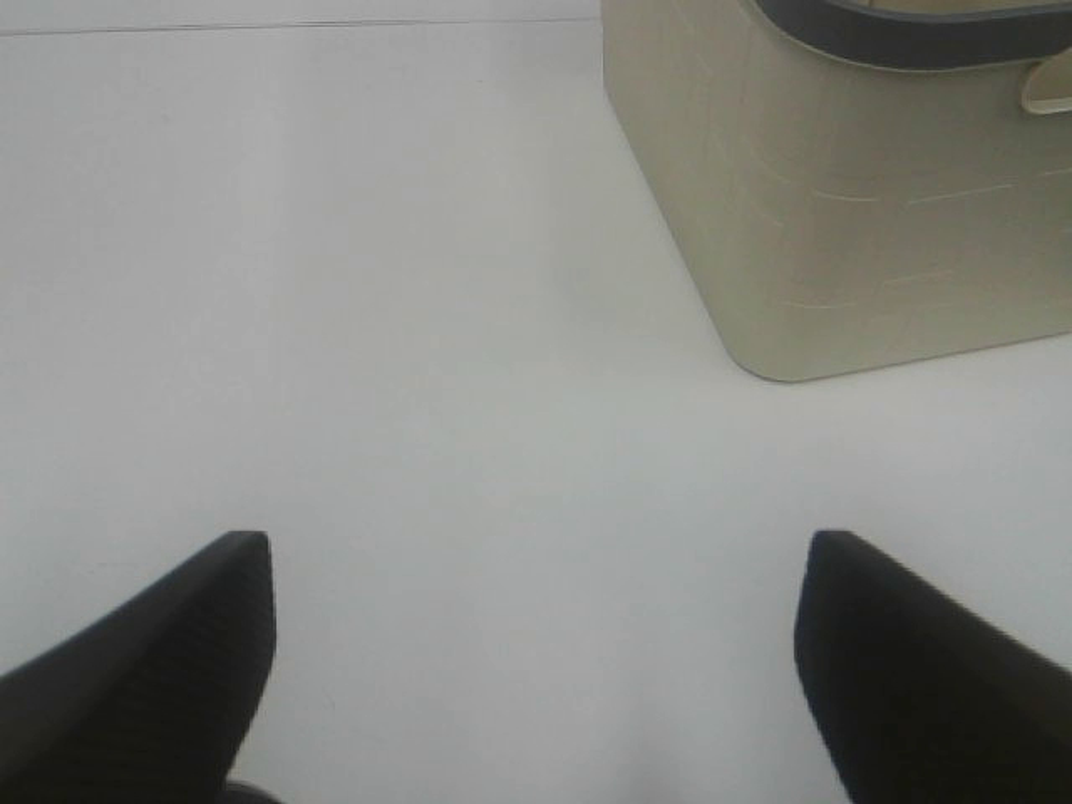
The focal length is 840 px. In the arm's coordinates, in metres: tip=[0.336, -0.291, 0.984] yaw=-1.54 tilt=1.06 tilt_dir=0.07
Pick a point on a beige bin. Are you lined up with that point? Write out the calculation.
Beige bin: at (858, 166)
Spot straight below the gripper: below the picture
Gap right in the picture ≈ 0.122 m
Gap up in the picture ≈ 0.214 m
Picture right, in the arm's axes = (cos(yaw), sin(yaw)) = (cos(-1.54), sin(-1.54)) = (0.031, -1.000)
Picture up, in the arm's axes = (-sin(yaw), cos(yaw)) = (1.000, 0.031)
Move = gap right * picture right + gap up * picture up = 0.122 * (0.031, -1.000) + 0.214 * (1.000, 0.031) = (0.218, -0.115) m
Goal = tip + move = (0.336, -0.291) + (0.218, -0.115) = (0.554, -0.406) m
Length of the move = sqrt(0.218^2 + (-0.115)^2) = 0.246 m
Lined up (within 0.02 m)? 0.246 >= 0.02, so no
